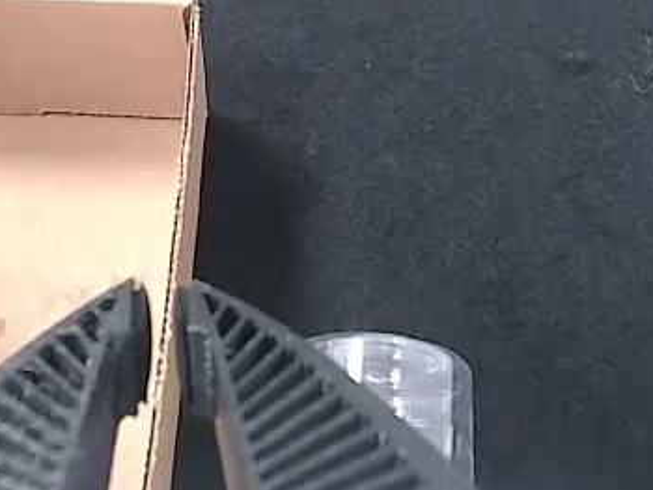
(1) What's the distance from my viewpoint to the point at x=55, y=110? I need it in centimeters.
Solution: 23.5 centimeters
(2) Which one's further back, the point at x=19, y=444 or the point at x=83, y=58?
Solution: The point at x=83, y=58
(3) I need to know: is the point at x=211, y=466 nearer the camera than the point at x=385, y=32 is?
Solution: Yes
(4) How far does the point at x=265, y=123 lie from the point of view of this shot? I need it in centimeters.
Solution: 24.9 centimeters
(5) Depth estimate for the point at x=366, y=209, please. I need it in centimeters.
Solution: 23.9 centimeters
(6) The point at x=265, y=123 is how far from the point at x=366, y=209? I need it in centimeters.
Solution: 4.0 centimeters
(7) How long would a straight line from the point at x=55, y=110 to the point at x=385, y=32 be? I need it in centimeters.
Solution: 10.5 centimeters
